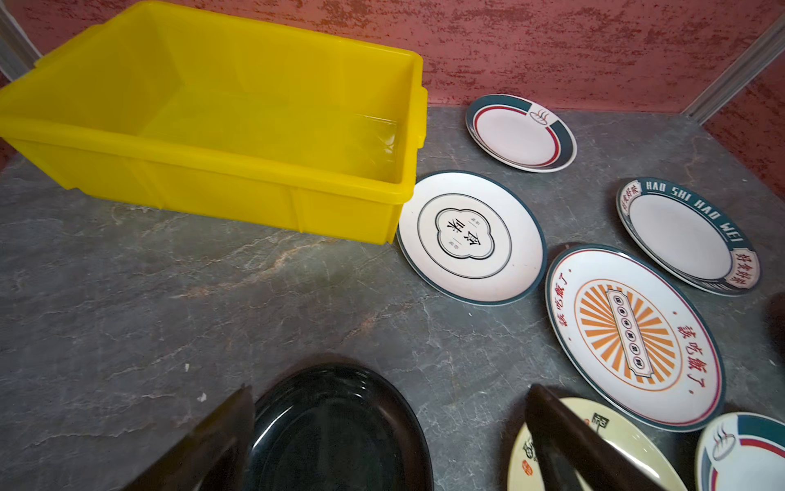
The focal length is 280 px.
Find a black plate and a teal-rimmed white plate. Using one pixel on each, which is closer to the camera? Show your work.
Black plate: pixel (339, 437), depth ≈ 21.4 cm
Teal-rimmed white plate: pixel (516, 130), depth ≈ 46.9 cm
Depths: 21.4 < 46.9
Closer: black plate
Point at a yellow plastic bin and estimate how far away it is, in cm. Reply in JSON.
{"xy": [186, 109], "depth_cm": 38.9}
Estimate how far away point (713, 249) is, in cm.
37.8
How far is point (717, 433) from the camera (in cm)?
24.5
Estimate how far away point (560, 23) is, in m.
0.438
